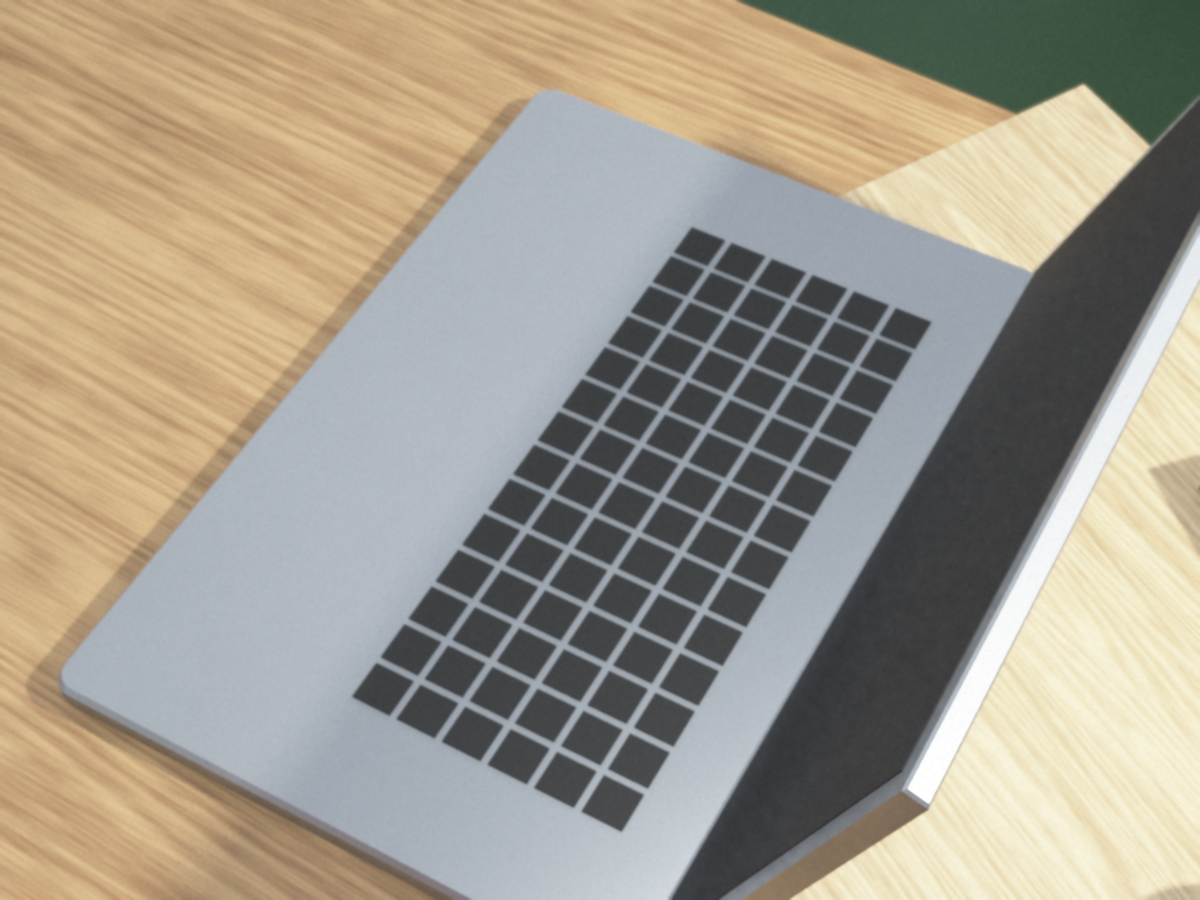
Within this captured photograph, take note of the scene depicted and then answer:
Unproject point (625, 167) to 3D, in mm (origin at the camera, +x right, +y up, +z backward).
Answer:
(11, 124, -913)

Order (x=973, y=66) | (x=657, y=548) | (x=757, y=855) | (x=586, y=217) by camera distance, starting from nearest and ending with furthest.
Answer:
1. (x=757, y=855)
2. (x=657, y=548)
3. (x=586, y=217)
4. (x=973, y=66)

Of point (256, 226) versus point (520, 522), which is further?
point (256, 226)

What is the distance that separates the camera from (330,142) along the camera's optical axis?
3.099 feet

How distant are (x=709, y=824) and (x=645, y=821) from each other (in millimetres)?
22

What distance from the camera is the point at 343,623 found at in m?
0.772

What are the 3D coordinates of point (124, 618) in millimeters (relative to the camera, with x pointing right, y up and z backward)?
(-176, -63, -774)

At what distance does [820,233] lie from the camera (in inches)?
34.95

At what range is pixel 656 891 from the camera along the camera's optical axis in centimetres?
70.6

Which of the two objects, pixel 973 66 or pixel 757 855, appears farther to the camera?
pixel 973 66

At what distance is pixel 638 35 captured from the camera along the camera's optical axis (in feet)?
3.233

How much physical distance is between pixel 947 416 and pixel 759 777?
8.00 inches

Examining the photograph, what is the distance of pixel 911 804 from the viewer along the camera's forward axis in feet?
1.646

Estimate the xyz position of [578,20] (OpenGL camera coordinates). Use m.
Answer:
(-0.010, 0.204, -0.992)

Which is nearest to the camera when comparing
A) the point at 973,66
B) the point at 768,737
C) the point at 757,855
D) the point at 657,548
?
the point at 757,855

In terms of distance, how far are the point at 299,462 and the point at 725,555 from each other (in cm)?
17.1

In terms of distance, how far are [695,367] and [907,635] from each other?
0.253 meters

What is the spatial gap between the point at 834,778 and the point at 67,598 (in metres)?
0.349

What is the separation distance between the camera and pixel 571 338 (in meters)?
0.854

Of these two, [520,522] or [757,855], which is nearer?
[757,855]

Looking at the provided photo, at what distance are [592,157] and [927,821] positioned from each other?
0.339m

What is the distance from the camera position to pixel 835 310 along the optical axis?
862mm

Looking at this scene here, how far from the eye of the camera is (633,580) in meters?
0.782
